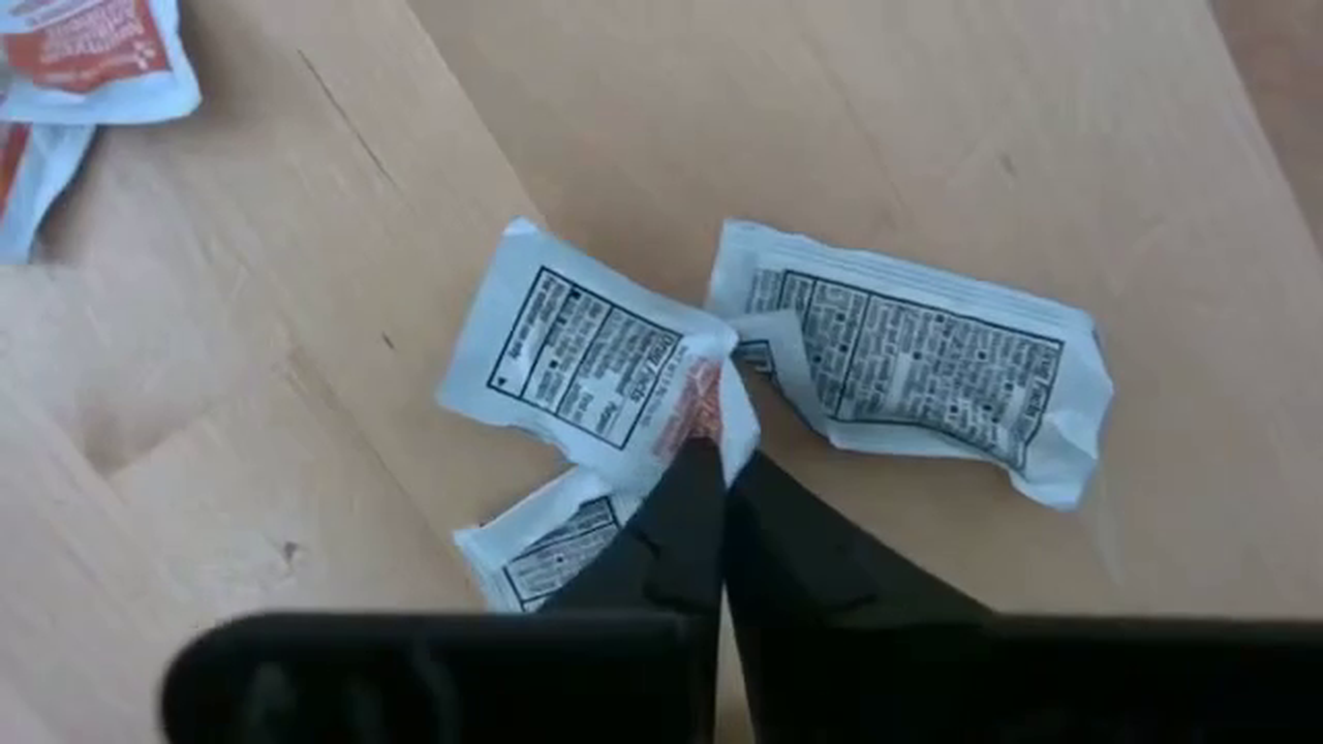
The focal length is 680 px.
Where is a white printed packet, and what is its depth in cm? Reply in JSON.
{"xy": [958, 368], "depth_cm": 9.2}
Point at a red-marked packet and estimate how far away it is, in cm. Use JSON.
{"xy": [98, 71], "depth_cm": 9.8}
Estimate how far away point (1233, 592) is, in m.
0.096
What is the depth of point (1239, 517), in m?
0.094
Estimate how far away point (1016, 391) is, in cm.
9.1
